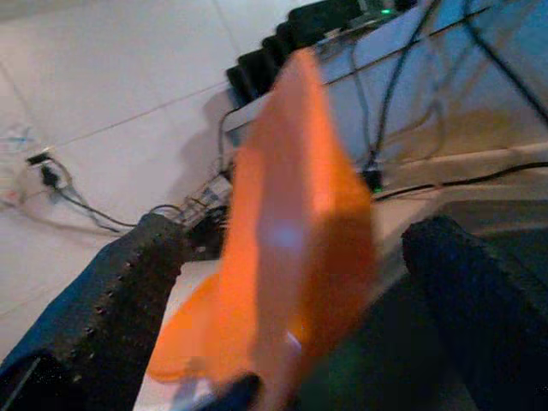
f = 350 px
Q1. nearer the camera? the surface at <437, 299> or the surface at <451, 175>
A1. That's the surface at <437, 299>.

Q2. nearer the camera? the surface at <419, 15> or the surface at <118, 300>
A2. That's the surface at <118, 300>.

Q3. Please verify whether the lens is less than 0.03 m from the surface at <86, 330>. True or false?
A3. false

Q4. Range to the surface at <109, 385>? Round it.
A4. Close to 0.06 m.

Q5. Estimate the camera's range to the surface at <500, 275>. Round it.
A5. About 0.07 m from the camera.

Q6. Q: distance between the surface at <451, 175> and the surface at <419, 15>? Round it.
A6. About 0.22 m.

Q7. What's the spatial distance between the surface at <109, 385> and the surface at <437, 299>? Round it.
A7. roughly 0.08 m

